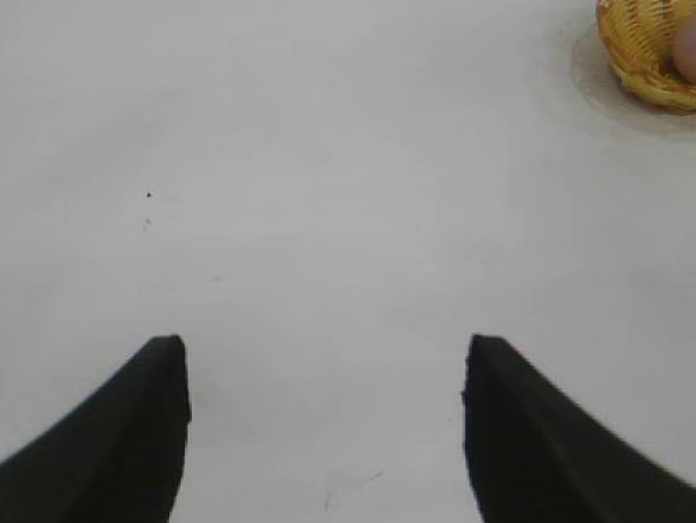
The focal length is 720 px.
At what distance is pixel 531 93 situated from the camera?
1.559ft

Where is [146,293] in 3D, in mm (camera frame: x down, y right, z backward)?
(17, -110, -392)

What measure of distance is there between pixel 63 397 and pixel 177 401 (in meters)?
0.28

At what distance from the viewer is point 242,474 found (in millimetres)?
342

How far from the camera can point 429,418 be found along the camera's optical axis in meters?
0.36

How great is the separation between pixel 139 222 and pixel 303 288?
0.11 metres

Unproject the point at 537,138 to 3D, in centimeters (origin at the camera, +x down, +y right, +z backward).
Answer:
(-7.7, 11.8, -45.5)

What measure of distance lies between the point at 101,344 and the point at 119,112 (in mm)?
165

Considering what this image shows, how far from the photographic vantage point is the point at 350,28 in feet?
1.67

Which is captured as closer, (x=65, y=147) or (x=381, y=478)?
(x=381, y=478)

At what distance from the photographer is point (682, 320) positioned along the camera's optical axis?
387 millimetres

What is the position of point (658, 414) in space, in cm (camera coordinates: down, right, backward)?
(7.3, 15.0, -36.1)

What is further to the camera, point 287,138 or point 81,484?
point 287,138

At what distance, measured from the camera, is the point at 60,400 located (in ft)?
1.18

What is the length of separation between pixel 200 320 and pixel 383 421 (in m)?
0.11

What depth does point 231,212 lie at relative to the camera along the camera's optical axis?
0.42 m

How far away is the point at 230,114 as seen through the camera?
1.516 feet

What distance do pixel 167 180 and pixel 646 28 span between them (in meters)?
0.32

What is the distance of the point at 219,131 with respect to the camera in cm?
45.5

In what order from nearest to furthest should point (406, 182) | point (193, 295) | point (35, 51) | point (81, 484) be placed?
point (81, 484) → point (193, 295) → point (406, 182) → point (35, 51)

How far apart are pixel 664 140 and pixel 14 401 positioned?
0.40m

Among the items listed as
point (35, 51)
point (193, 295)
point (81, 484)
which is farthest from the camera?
point (35, 51)

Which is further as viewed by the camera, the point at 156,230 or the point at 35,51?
the point at 35,51
